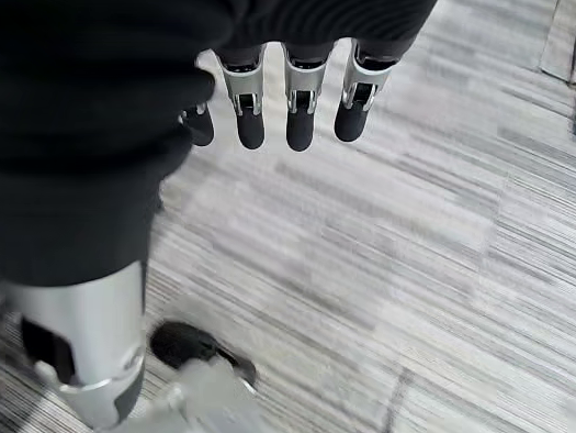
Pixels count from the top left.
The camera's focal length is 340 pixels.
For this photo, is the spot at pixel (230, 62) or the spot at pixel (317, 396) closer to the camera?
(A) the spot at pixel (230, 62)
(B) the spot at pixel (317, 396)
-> A
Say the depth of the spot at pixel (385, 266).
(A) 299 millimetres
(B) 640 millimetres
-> B
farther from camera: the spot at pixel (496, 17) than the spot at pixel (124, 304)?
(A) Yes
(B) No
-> A
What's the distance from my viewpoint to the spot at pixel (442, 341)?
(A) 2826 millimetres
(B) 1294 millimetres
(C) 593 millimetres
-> C
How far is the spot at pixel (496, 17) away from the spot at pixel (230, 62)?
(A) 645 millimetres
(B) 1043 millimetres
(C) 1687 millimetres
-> B
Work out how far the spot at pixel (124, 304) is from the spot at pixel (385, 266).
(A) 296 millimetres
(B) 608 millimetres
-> B
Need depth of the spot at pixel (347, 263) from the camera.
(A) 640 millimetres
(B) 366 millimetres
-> A
